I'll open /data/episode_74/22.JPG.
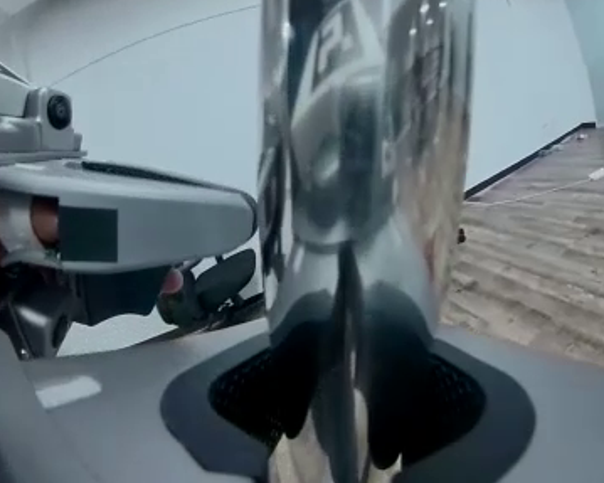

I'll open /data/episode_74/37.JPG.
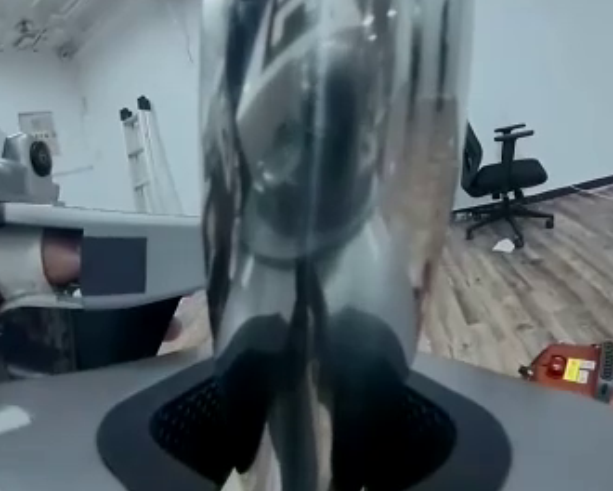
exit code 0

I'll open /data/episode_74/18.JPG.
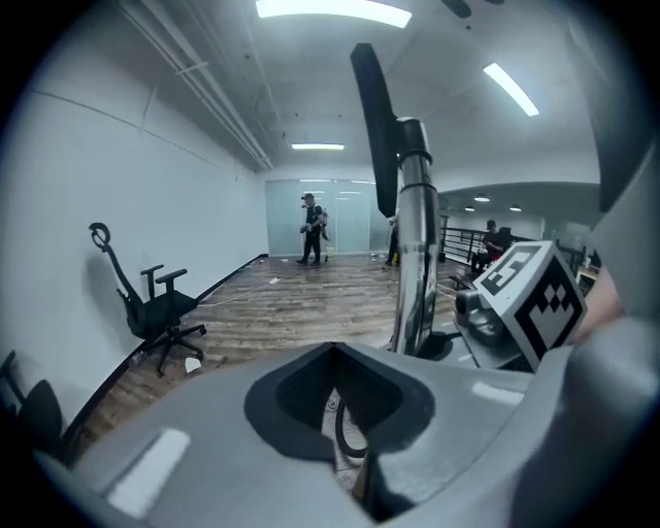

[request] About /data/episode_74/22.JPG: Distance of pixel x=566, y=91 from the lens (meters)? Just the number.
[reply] 2.05
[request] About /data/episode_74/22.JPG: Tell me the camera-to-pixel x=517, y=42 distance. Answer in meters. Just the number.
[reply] 1.79
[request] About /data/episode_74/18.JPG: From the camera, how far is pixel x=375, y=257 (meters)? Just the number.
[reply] 4.64
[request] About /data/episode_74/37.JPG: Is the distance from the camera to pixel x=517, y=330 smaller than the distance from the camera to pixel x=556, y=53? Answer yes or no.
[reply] yes
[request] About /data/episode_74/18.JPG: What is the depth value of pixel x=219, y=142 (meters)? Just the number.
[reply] 2.13
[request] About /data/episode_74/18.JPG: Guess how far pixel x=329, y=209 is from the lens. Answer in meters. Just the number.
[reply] 4.83
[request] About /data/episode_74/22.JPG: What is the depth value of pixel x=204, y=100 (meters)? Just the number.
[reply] 1.60
